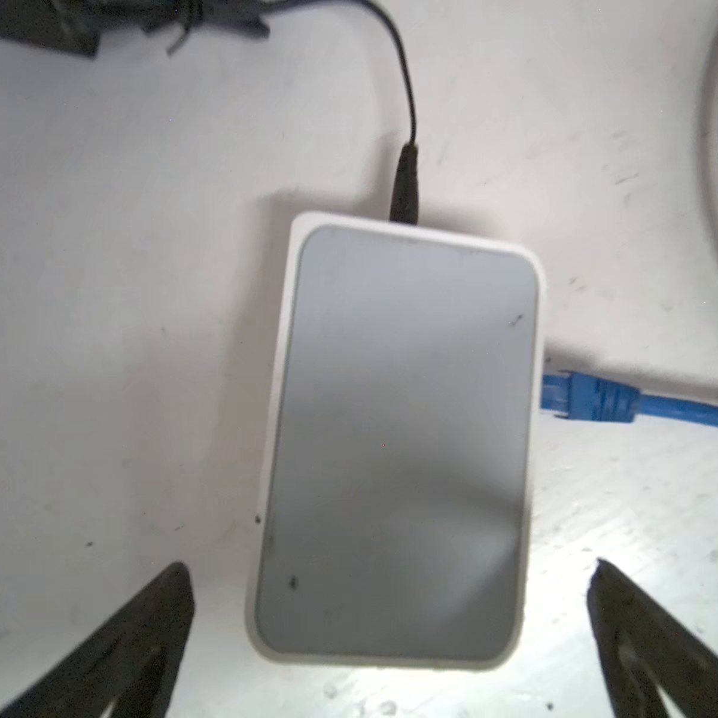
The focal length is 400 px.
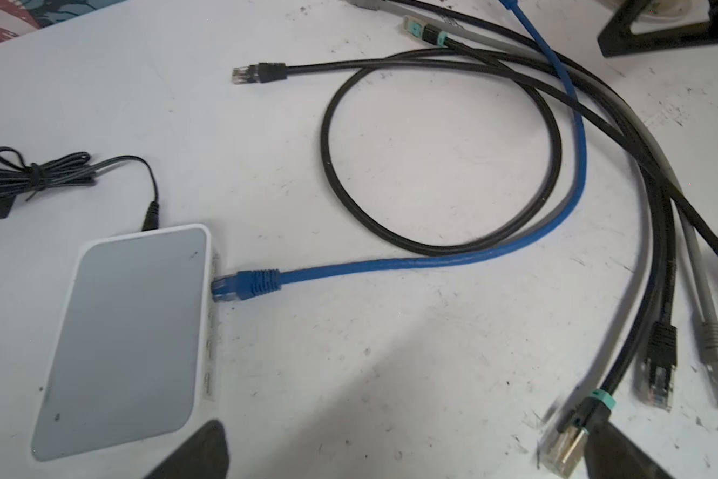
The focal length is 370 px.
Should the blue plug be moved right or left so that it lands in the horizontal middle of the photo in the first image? left
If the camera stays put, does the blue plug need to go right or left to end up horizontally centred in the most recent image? right
